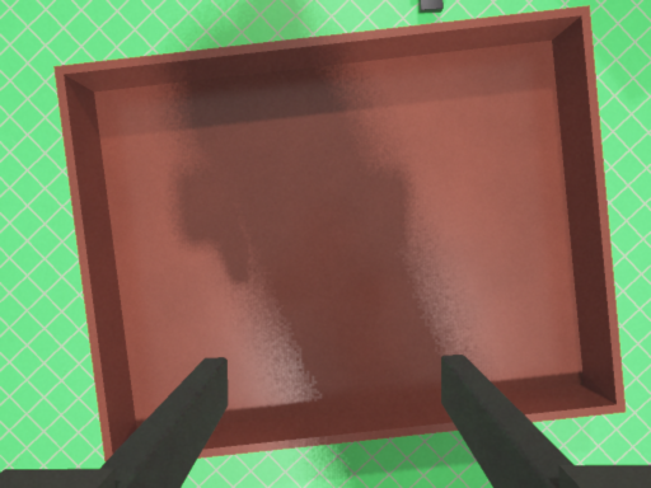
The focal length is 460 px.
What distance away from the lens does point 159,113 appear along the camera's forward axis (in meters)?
0.247

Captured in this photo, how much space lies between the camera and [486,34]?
0.227 metres

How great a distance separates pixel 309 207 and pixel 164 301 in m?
0.093

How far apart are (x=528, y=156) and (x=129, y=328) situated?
0.767 feet

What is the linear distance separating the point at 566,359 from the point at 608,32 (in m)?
0.177

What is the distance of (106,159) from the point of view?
0.812ft

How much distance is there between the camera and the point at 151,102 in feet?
0.808

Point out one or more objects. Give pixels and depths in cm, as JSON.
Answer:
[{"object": "tray", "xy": [346, 228], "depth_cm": 24.8}]

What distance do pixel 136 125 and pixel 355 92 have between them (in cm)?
11.8

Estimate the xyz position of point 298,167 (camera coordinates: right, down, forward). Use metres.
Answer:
(-0.015, -0.041, 0.247)

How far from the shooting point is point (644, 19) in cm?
24.7

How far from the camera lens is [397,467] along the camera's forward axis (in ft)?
0.840

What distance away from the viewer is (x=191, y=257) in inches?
9.81

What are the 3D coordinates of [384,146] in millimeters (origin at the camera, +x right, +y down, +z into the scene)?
(32, -52, 247)

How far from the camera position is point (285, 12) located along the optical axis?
0.248 metres
